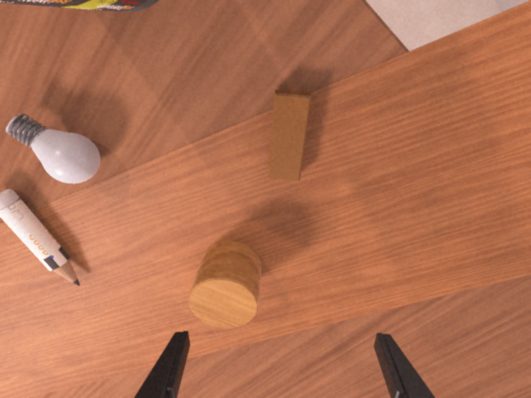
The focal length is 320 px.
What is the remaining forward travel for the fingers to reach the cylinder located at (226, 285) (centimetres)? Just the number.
8.2
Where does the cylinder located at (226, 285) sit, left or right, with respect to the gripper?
left
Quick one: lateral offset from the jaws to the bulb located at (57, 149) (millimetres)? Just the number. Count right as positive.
-134
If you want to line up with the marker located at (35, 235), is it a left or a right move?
left
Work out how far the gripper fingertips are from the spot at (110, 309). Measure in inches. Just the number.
9.5
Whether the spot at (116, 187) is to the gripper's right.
No
